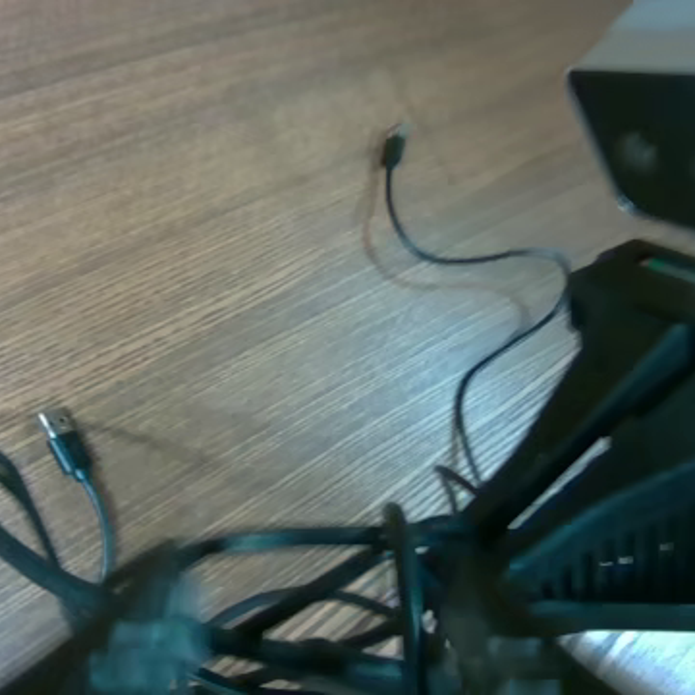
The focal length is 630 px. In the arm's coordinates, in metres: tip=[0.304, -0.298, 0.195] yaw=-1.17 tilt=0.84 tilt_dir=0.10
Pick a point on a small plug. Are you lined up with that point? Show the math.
Small plug: pixel (64, 441)
Where the gripper would land, going straight down: (177, 566)
Offset right in the image ≈ -0.054 m
Offset up in the image ≈ 0.052 m
Image right, in the arm's axes = (cos(yaw), sin(yaw)) = (cos(-1.17), sin(-1.17)) = (0.390, -0.921)
Image up, in the arm's axes = (-sin(yaw), cos(yaw)) = (0.921, 0.390)
Move = offset right * image right + offset up * image up = -0.054 * (0.390, -0.921) + 0.052 * (0.921, 0.390) = (0.027, 0.070) m
Goal = tip + move = (0.304, -0.298) + (0.027, 0.070) = (0.331, -0.228) m
Length of the move = sqrt(0.027^2 + 0.070^2) = 0.075 m
Lined up (within 0.02 m)? 0.075 >= 0.02, so no
